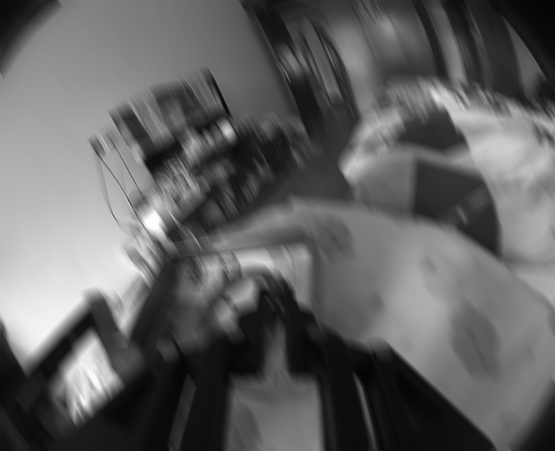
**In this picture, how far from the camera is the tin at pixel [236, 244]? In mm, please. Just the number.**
236

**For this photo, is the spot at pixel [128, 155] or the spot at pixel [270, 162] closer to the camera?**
spot at pixel [128, 155]

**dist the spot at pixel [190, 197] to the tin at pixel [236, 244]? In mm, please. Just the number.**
987

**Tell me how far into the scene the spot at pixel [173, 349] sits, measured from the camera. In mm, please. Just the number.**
68

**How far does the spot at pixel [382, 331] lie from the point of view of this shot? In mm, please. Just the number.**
143

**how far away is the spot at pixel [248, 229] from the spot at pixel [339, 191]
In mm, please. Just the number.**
1222

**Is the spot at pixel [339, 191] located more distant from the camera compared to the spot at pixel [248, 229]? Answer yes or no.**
Yes.

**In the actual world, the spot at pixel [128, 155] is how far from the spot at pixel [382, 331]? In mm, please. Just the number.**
1570

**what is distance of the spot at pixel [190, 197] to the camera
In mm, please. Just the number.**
1108

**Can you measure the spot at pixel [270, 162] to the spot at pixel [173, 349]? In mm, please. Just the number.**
1766

